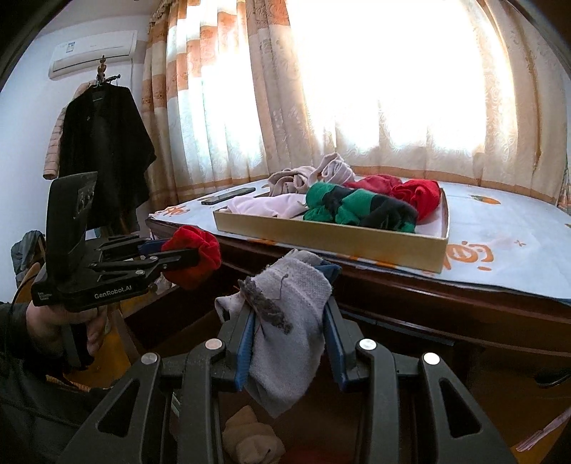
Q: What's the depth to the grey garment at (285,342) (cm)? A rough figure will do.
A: It's about 9 cm away.
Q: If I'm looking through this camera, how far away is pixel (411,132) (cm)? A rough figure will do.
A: Roughly 52 cm.
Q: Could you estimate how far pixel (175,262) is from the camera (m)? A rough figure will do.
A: Depth: 0.19 m.
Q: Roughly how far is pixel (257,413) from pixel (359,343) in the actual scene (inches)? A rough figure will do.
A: Just about 8 in.
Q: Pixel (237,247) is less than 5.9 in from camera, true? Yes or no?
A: no
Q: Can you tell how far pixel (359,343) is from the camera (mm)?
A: Somewhere near 74 mm.
